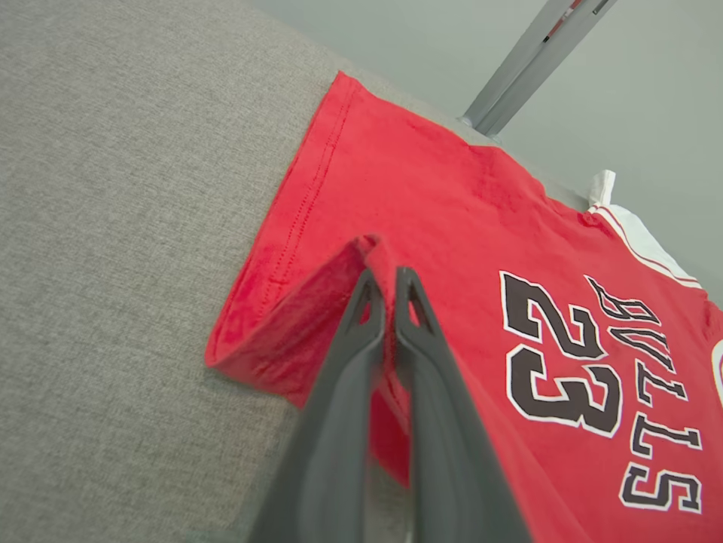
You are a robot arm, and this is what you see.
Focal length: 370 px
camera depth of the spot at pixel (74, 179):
0.159 metres
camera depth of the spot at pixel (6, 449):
0.113 metres
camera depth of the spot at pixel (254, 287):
0.162 metres
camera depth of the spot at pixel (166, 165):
0.179 metres
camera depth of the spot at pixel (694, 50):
0.480 metres
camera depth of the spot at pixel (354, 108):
0.260 metres
